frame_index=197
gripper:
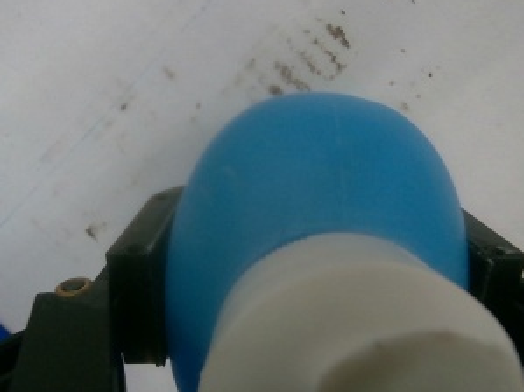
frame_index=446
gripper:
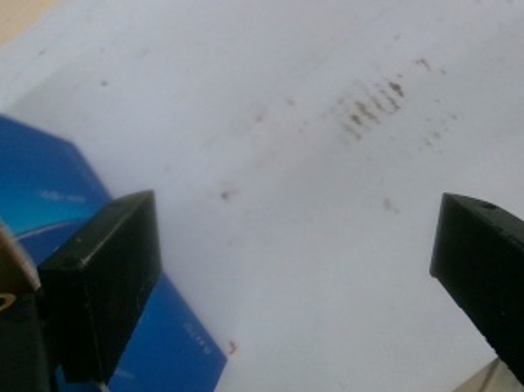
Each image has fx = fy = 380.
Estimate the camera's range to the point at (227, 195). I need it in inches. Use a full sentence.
The scene depth at the point at (227, 195) is 13.4 inches.
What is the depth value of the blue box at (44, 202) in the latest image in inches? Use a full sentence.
The blue box at (44, 202) in the latest image appears at a camera distance of 9.1 inches.
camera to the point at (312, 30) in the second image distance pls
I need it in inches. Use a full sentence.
The distance between the lens and the point at (312, 30) in the second image is 13.5 inches.
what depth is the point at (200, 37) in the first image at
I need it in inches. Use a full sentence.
The distance between the camera and the point at (200, 37) in the first image comes out to 8.1 inches.
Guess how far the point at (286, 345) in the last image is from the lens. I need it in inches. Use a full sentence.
The photo places the point at (286, 345) in the last image at a depth of 13.1 inches.
